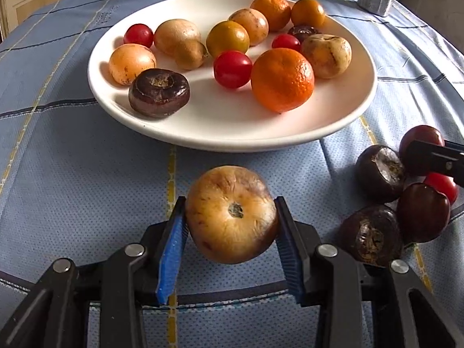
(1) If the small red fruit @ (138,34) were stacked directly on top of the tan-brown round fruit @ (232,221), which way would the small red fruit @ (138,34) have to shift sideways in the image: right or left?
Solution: right
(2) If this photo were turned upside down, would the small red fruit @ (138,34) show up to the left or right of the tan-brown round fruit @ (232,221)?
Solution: right
